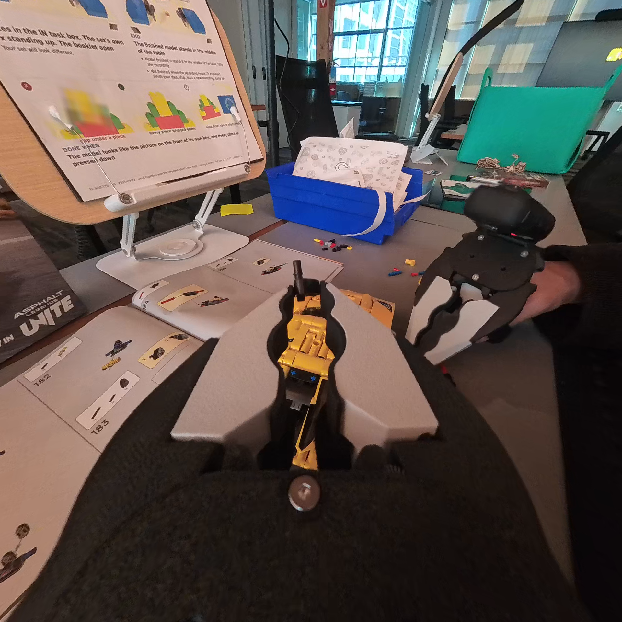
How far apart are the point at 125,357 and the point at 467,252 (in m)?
0.37

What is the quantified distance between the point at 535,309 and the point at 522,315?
0.01 meters

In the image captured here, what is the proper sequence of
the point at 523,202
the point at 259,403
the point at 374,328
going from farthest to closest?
the point at 523,202, the point at 374,328, the point at 259,403

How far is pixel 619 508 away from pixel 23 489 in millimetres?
420

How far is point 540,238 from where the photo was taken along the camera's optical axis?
23.5 cm

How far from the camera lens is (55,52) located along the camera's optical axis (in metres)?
0.26

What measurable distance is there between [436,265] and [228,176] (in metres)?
0.32

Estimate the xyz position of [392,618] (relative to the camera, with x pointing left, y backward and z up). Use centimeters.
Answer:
(-1.1, -3.7, -4.3)

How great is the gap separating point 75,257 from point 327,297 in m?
2.29

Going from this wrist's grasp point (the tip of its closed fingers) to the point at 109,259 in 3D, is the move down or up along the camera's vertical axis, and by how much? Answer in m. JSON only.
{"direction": "up", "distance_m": 0.074}

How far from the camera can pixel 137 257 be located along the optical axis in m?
0.45

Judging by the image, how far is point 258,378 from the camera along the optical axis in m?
0.08

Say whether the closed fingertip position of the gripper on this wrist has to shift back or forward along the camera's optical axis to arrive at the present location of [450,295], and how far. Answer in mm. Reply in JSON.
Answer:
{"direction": "forward", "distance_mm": 114}

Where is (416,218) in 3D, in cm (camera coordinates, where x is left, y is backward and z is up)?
(-25.6, -63.4, 22.5)

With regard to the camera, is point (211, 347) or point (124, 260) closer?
point (211, 347)

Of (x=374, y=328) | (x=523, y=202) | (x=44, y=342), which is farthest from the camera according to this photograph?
(x=44, y=342)

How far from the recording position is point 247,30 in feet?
12.47

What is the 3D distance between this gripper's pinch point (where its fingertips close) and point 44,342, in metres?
0.35

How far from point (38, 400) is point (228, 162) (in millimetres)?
371

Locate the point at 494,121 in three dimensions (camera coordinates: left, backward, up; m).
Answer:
(-0.727, -1.034, 0.752)

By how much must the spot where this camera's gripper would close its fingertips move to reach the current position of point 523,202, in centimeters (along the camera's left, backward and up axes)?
(-14.4, -2.5, 5.9)

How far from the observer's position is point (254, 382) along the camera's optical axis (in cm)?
7.7

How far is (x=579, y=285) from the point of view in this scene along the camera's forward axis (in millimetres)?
270

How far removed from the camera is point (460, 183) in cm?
86.3

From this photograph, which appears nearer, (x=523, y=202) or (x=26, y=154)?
(x=523, y=202)

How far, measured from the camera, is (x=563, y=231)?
592mm

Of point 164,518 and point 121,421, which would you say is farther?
point 121,421
